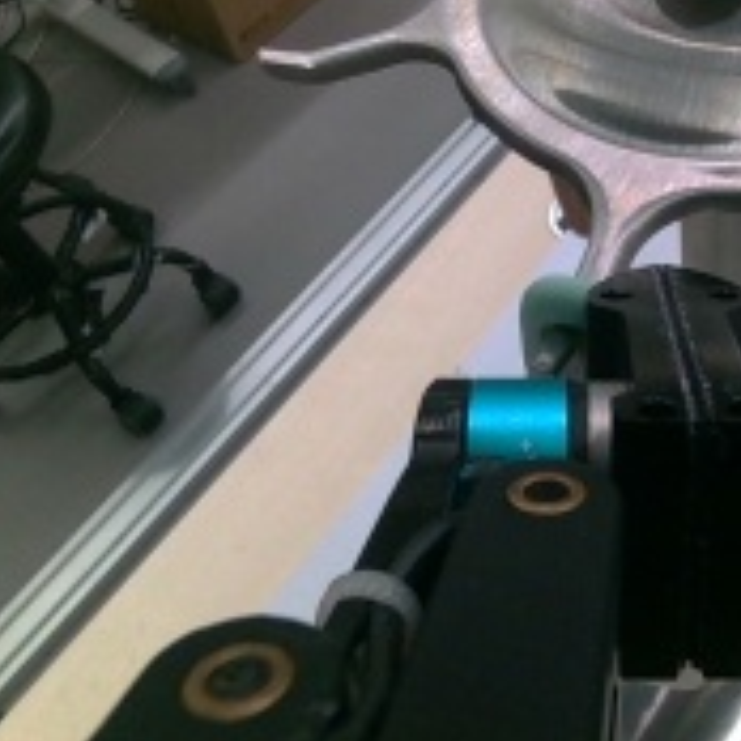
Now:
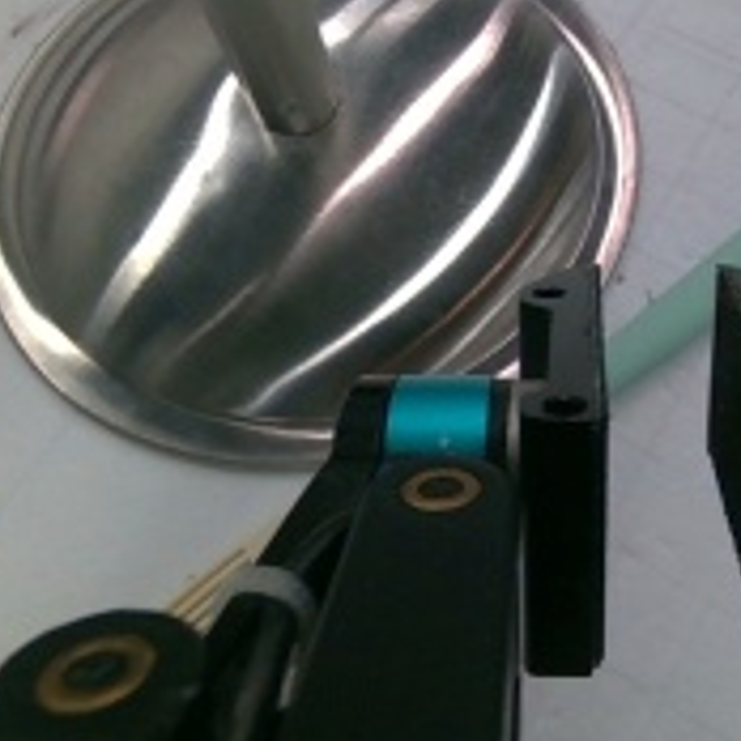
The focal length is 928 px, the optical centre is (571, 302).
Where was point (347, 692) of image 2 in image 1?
on the gripper
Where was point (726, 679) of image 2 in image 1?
out of view
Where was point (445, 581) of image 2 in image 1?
on the gripper
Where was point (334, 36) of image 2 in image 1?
hidden
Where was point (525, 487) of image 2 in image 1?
on the gripper
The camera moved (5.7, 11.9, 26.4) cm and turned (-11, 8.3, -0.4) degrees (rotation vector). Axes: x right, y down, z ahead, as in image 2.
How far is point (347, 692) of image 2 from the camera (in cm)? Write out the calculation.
In image 1: it moves with the camera, so can't triangulate
Estimated depth: about 5.2 cm
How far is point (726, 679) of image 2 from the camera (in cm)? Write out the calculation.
In image 1: out of view, so can't triangulate
Estimated depth: about 17.0 cm
